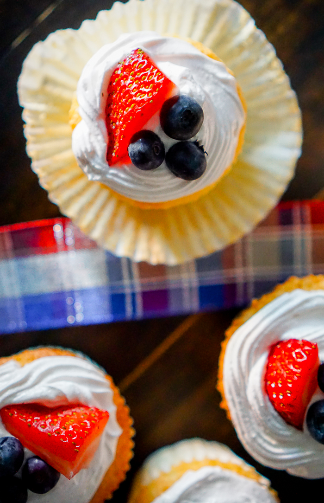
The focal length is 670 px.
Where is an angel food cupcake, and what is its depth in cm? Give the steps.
Pixel: (156, 119)
Opposite edges: (99, 51), (211, 185)
Apparent size = √((211 − 99)² + (185 − 51)²) = 175 px
Actual size ≈ 6.2 cm
Distance from the camera = focal length × actual size ÷ apparent size = 670 × 6.2 ÷ 175 = 23.7 cm
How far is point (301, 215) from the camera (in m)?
0.309
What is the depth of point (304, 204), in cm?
30.7
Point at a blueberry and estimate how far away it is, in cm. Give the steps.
Pixel: (181, 117)
Opposite edges: (181, 94), (181, 139)
Apparent size = 139 − 94 = 45 px
Actual size ≈ 1.5 cm
Distance from the camera = focal length × actual size ÷ apparent size = 670 × 1.5 ÷ 45 = 22.3 cm
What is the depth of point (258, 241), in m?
0.311
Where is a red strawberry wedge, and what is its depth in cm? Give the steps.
Pixel: (133, 101)
Opposite edges: (111, 165), (148, 55)
Apparent size = √((148 − 111)² + (165 − 55)²) = 116 px
Actual size ≈ 4.0 cm
Distance from the camera = focal length × actual size ÷ apparent size = 670 × 4.0 ÷ 116 = 23.1 cm
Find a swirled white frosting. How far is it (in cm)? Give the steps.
Pixel: (188, 82)
Opposite edges: (73, 149), (236, 88)
Apparent size = √((236 − 73)² + (149 − 88)²) = 174 px
Actual size ≈ 6.3 cm
Distance from the camera = focal length × actual size ÷ apparent size = 670 × 6.3 ÷ 174 = 24.3 cm
